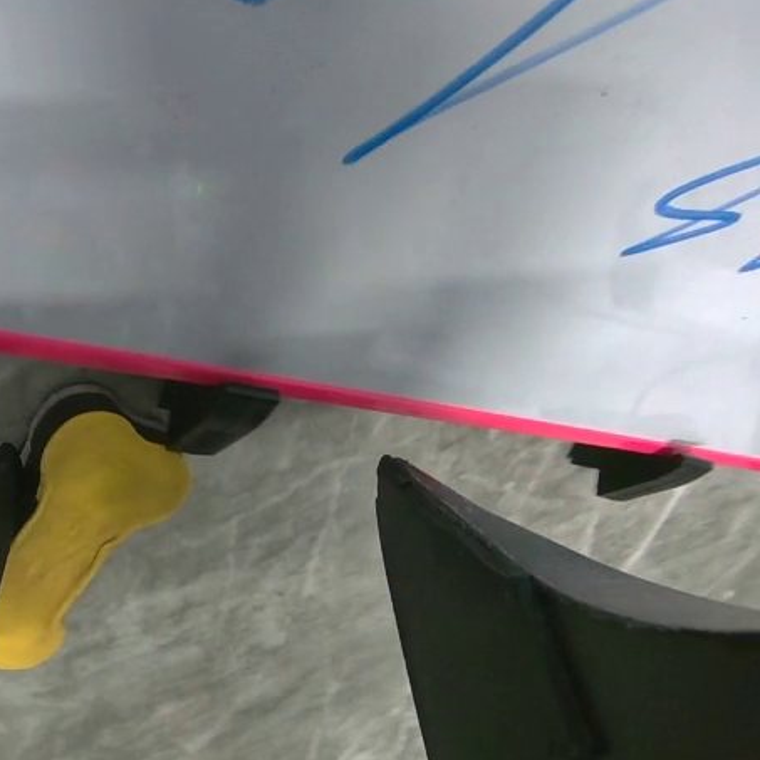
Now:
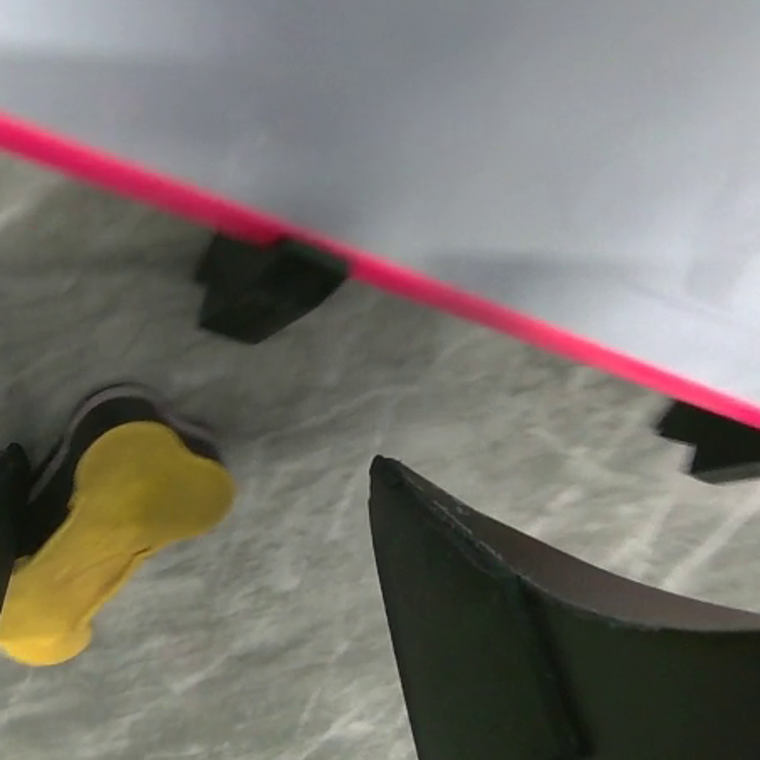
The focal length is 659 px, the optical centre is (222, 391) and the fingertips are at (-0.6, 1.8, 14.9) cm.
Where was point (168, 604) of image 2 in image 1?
[173, 674]
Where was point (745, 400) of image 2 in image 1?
[622, 436]
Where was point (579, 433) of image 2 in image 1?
[506, 472]
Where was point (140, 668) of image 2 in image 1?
[155, 735]
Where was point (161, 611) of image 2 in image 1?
[168, 681]
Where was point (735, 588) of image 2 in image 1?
[675, 579]
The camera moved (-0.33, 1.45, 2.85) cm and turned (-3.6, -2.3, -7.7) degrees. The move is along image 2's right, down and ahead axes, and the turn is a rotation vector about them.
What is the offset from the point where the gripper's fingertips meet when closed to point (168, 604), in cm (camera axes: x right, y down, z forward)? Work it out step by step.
Match in image 1: (173, 674)
Lens distortion: small, but there's too little parallax to triangulate reliably
Depth by eye ~ 19.0 cm
Right of the camera = (x - centre x) * depth / focal length = (168 - 222) * 19.0 / 659 = -1.6 cm
Down from the camera = (y - centre y) * depth / focal length = (604 - 391) * 19.0 / 659 = 6.1 cm
From the fingertips = (right, down, depth) - fingertips = (-1.6, 6.1, 19.0) - (-0.6, 1.8, 14.9) = (-1.0, 4.3, 4.1) cm
Between the fingers? no
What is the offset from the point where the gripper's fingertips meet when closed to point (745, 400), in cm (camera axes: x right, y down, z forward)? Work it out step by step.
Match in image 1: (622, 436)
Lens distortion: small
With the camera's turn undone = (622, 436) rotated by (3.6, 2.3, 7.7) degrees = (650, 451)
Shift in x = 650 - 745 = -95 px
Pixels from centre = 650 - 222 = 428 px
Depth = (focal length * move right - pixels from centre * move ahead) / shift = (659 * (-0.33) - 428 * 2.85) / (-95) = (-217.47 - 1219.8) / (-95) = -1437.27 / (-95) = 15.1 cm
Right of the camera ~ 12.2 cm
Down from the camera ~ 0.2 cm
From the fingertips = (right, down, depth) - fingertips = (12.2, 0.2, 15.1) - (-0.6, 1.8, 14.9) = (12.8, -1.6, 0.2) cm
Between the fingers? no
